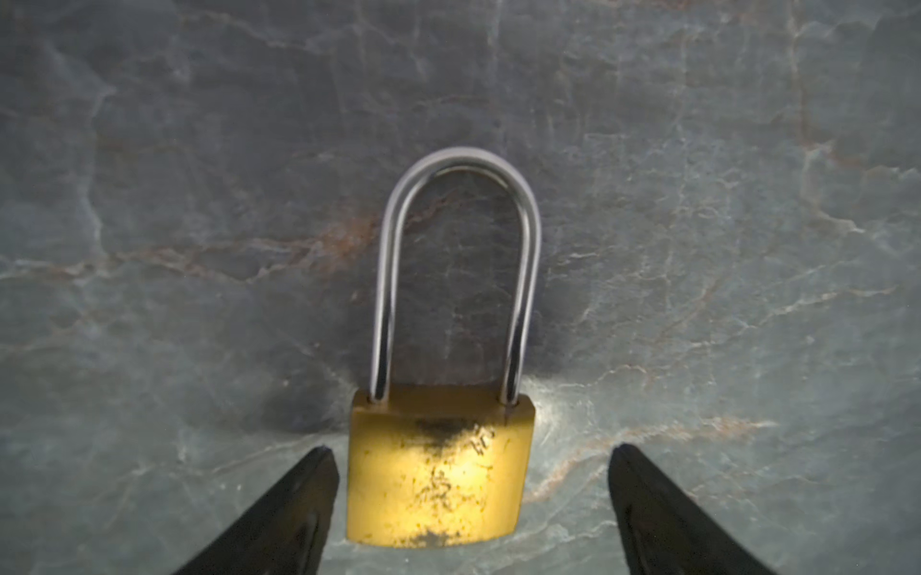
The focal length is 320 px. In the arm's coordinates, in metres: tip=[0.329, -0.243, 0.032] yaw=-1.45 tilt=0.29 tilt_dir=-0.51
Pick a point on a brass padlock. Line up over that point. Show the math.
Brass padlock: at (439, 478)
Where the gripper would land: (461, 460)
Error right in the image ~ -0.007 m
Error up in the image ~ -0.004 m
Image right, in the arm's axes = (cos(yaw), sin(yaw)) = (cos(-1.45), sin(-1.45)) = (0.121, -0.993)
Image up, in the arm's axes = (-sin(yaw), cos(yaw)) = (0.993, 0.121)
Move = error right * image right + error up * image up = -0.007 * (0.121, -0.993) + (-0.004) * (0.993, 0.121) = (-0.005, 0.006) m
Goal = tip + move = (0.329, -0.243) + (-0.005, 0.006) = (0.324, -0.237) m
Distance to move = sqrt((-0.005)**2 + 0.006**2) = 0.008 m
Lined up before moving (within 0.02 m)? 0.008 < 0.02, so yes
